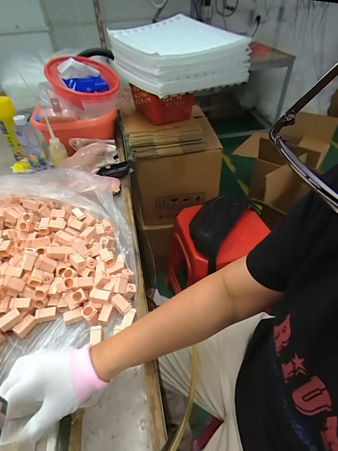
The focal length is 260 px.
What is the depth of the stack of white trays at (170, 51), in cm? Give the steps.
Edges: (114, 66), (250, 41)
Physical size ≈ 44.3 cm
Apparent size = sqrt((250 - 114)^2 + (66 - 41)^2) = 138 px
Distance from the camera = focal length * physical size / apparent size = 260 * 44.3 / 138 = 83.5 cm
